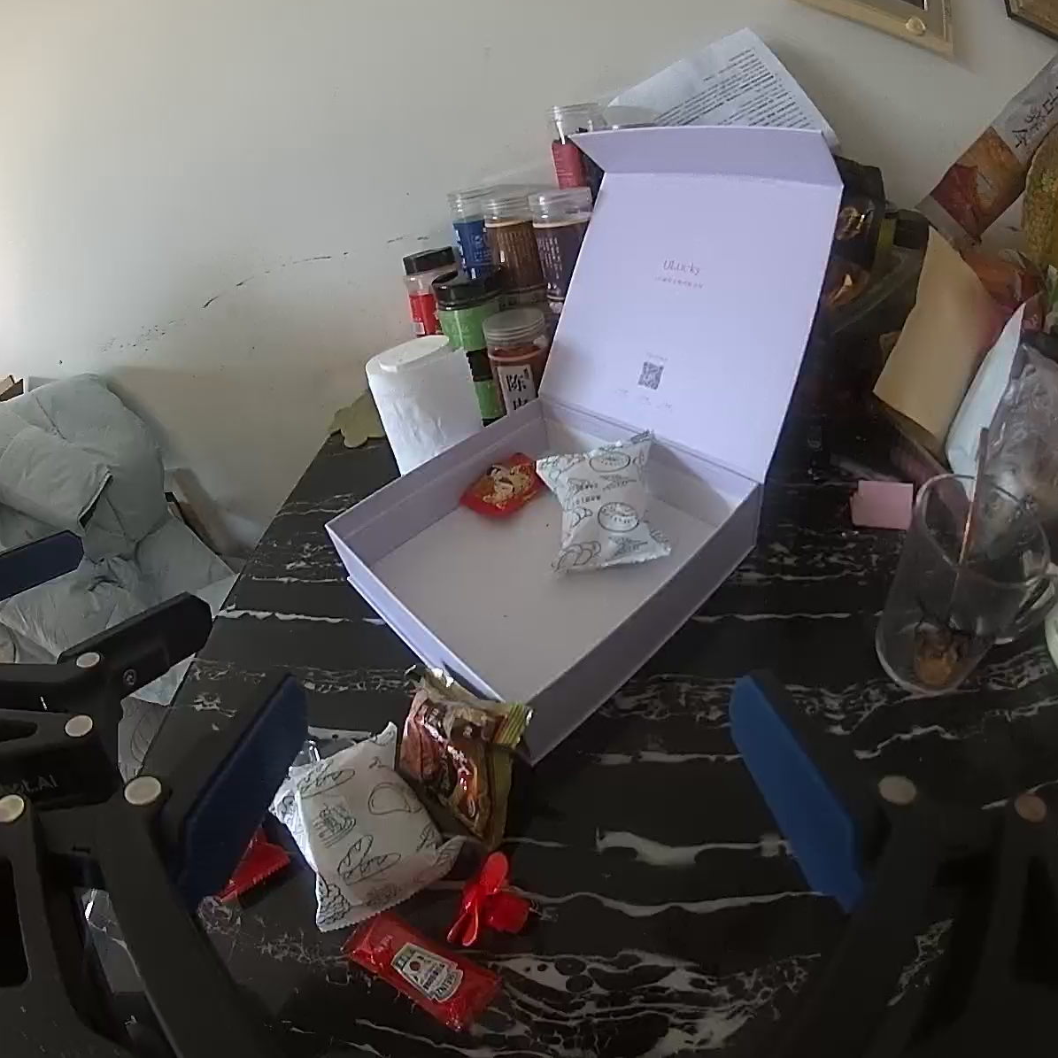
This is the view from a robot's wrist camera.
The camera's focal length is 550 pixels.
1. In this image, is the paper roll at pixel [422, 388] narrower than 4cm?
no
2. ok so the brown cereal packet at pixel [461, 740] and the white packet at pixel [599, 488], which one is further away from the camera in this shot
the white packet
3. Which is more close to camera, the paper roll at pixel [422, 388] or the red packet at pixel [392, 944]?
the red packet
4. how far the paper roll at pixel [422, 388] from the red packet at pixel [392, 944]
roughly 38.7cm
